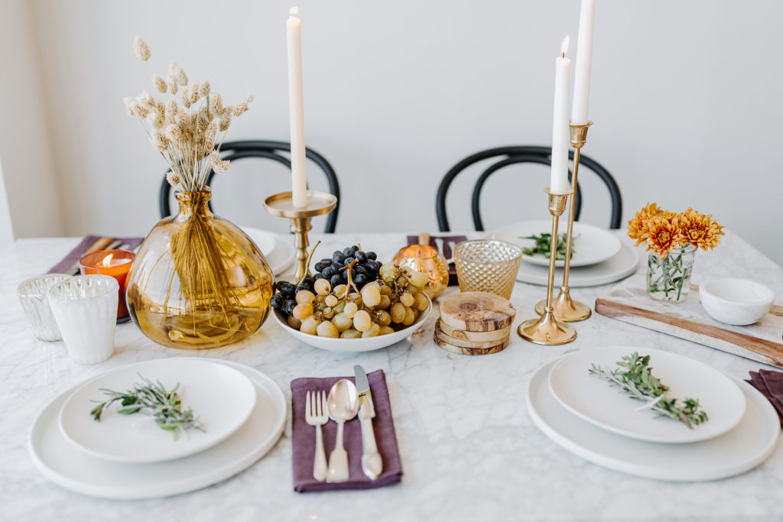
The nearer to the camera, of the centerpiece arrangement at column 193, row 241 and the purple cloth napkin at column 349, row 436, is the purple cloth napkin.
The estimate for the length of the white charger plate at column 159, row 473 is 28 cm.
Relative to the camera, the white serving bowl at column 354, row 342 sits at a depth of 130 cm.
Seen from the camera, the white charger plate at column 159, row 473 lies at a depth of 108 cm.
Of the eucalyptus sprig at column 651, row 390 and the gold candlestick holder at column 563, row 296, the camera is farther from the gold candlestick holder.
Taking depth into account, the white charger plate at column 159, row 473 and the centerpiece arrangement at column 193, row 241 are 36 cm apart.
